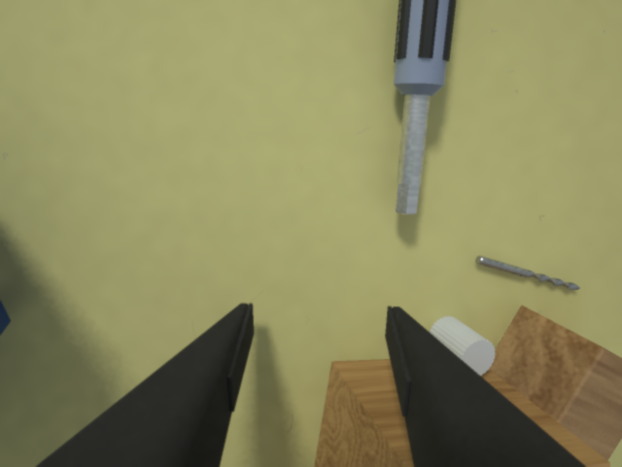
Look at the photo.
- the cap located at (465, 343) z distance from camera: 15.6 cm
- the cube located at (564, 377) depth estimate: 15.7 cm
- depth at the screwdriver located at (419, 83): 12.9 cm
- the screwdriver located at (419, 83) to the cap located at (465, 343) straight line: 9.1 cm
